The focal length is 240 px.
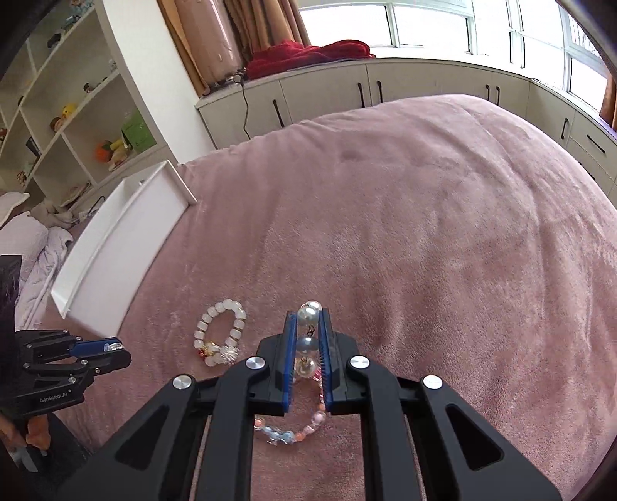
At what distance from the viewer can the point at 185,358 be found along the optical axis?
211 millimetres

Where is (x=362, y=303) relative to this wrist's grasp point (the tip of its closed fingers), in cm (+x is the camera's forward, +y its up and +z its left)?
(6.6, -0.3, -4.5)

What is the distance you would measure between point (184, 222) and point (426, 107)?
519mm

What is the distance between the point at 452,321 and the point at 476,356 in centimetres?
3.7

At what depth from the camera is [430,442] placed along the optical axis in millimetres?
42

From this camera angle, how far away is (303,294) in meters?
0.217

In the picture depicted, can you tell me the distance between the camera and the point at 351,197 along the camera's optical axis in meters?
0.277

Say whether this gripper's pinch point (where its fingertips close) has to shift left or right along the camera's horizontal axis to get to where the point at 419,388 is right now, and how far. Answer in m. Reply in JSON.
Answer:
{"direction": "right", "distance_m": 0.034}

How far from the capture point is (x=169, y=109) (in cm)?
57.3

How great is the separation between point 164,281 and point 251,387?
289mm

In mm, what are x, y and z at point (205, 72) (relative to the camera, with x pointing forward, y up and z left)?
(740, 819, 458)

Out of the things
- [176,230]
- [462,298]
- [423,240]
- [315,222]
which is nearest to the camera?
[462,298]

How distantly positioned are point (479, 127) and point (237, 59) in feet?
3.500

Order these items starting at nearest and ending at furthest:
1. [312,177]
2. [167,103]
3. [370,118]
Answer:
[312,177], [370,118], [167,103]

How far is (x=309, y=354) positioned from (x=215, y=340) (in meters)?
0.139

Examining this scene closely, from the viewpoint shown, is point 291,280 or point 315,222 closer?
point 291,280

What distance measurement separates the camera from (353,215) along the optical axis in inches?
10.19

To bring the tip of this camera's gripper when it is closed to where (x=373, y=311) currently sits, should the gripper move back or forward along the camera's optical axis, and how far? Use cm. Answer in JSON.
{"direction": "forward", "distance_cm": 5.8}

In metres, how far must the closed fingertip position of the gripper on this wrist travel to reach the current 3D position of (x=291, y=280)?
0.103

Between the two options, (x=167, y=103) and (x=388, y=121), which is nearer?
(x=388, y=121)

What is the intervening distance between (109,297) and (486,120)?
0.692 metres

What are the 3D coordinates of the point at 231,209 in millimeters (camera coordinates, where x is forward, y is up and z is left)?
(328, 69, 113)

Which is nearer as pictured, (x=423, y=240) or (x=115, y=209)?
(x=423, y=240)

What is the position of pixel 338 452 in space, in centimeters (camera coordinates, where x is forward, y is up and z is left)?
(12.7, -14.2, -2.2)

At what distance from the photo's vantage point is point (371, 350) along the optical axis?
0.169m

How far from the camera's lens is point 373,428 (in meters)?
0.045

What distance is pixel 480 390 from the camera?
11.7 cm
